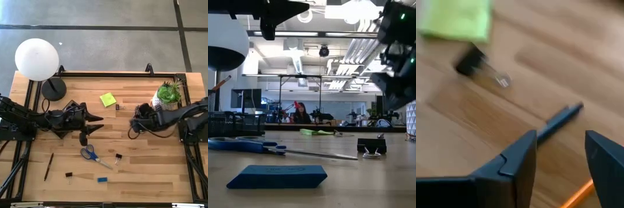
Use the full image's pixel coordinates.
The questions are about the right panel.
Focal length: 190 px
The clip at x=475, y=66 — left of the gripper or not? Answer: yes
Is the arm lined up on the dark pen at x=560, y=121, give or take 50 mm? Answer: yes
